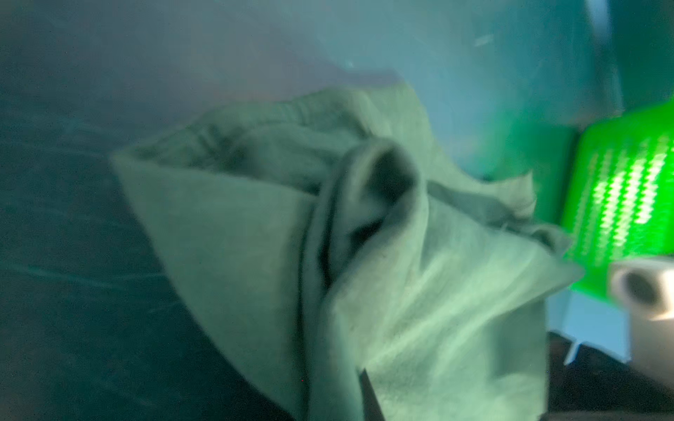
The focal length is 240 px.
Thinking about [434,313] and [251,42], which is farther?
[434,313]

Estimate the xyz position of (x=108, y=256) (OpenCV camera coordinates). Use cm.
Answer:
(-5.4, 0.9, 5.6)

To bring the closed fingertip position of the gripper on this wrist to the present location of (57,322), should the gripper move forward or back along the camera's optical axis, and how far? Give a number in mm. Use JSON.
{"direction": "back", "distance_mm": 41}

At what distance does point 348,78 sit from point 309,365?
0.308ft

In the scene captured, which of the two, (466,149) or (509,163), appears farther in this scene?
(509,163)

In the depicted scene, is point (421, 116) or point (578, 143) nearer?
point (421, 116)

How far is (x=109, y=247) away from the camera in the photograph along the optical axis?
0.06 m

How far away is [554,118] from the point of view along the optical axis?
22.8cm

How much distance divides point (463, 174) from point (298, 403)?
0.13m

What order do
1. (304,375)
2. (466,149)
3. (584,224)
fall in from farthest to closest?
(584,224) → (466,149) → (304,375)

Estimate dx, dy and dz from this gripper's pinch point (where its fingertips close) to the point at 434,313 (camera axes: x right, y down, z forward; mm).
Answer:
(48, -8, 17)

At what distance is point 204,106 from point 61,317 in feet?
0.18

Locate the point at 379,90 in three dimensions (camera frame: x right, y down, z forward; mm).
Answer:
(18, -46, 93)

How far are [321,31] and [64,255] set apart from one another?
0.289ft

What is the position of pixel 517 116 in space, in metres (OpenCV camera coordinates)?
(0.136, -0.069, 0.175)

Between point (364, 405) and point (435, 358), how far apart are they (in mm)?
68

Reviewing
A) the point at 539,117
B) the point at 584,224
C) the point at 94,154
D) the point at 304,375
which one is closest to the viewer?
the point at 94,154

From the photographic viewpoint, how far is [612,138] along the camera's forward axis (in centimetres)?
27.0

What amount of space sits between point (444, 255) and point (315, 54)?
0.308ft

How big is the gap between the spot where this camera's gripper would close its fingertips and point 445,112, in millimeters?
120

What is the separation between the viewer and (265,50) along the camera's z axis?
68 mm

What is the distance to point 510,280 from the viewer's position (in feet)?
0.49

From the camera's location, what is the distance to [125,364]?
0.06 metres

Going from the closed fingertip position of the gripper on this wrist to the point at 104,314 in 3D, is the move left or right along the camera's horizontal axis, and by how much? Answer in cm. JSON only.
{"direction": "left", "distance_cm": 5.5}

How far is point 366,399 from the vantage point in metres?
0.07

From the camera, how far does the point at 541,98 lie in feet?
0.64

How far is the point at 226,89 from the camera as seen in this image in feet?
0.21
